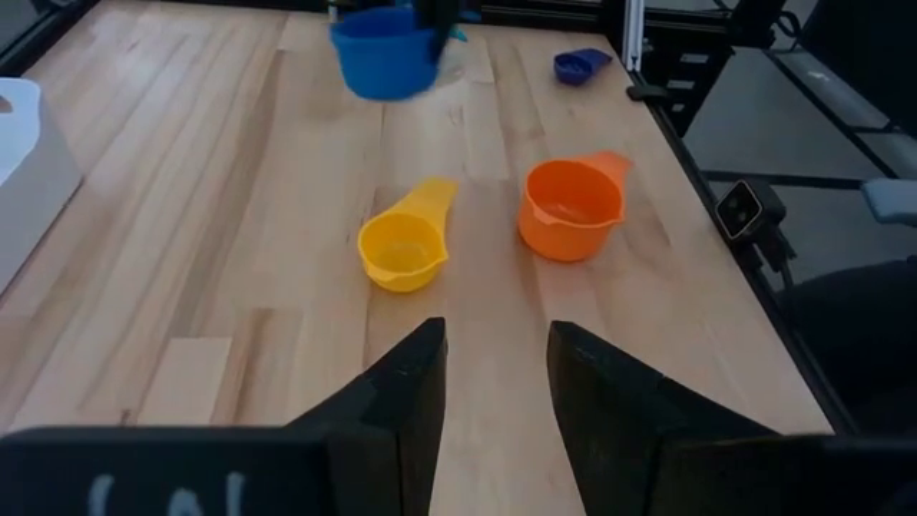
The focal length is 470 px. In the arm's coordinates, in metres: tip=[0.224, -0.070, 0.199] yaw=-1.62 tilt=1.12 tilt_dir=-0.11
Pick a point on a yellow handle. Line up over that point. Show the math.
Yellow handle: pixel (424, 202)
Where the gripper would land: below the image
Offset right in the image ~ -0.023 m
Offset up in the image ~ 0.244 m
Image right, in the arm's axes = (cos(yaw), sin(yaw)) = (cos(-1.62), sin(-1.62)) = (-0.049, -0.999)
Image up, in the arm's axes = (-sin(yaw), cos(yaw)) = (0.999, -0.049)
Move = offset right * image right + offset up * image up = -0.023 * (-0.049, -0.999) + 0.244 * (0.999, -0.049) = (0.245, 0.011) m
New position = tip + move = (0.224, -0.070) + (0.245, 0.011) = (0.469, -0.059) m
Distance to move = sqrt(0.245**2 + 0.011**2) = 0.245 m
Already lined up (within 0.02 m)? 0.245 >= 0.02, so no
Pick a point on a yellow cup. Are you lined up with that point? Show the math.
Yellow cup: pixel (403, 235)
Where the gripper would land: below the image
Offset right in the image ~ -0.038 m
Offset up in the image ~ 0.220 m
Image right, in the arm's axes = (cos(yaw), sin(yaw)) = (cos(-1.62), sin(-1.62)) = (-0.049, -0.999)
Image up, in the arm's axes = (-sin(yaw), cos(yaw)) = (0.999, -0.049)
Move = offset right * image right + offset up * image up = -0.038 * (-0.049, -0.999) + 0.220 * (0.999, -0.049) = (0.222, 0.027) m
New position = tip + move = (0.224, -0.070) + (0.222, 0.027) = (0.446, -0.043) m
Distance to move = sqrt(0.222**2 + 0.027**2) = 0.224 m
Lined up (within 0.02 m)? 0.224 >= 0.02, so no
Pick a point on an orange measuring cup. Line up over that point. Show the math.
Orange measuring cup: pixel (570, 209)
Where the gripper would land: below the image
Offset right in the image ~ 0.114 m
Offset up in the image ~ 0.278 m
Image right, in the arm's axes = (cos(yaw), sin(yaw)) = (cos(-1.62), sin(-1.62)) = (-0.049, -0.999)
Image up, in the arm's axes = (-sin(yaw), cos(yaw)) = (0.999, -0.049)
Move = offset right * image right + offset up * image up = 0.114 * (-0.049, -0.999) + 0.278 * (0.999, -0.049) = (0.272, -0.128) m
New position = tip + move = (0.224, -0.070) + (0.272, -0.128) = (0.496, -0.198) m
Distance to move = sqrt(0.272**2 + (-0.128)**2) = 0.301 m
Already lined up (within 0.02 m)? 0.301 >= 0.02, so no
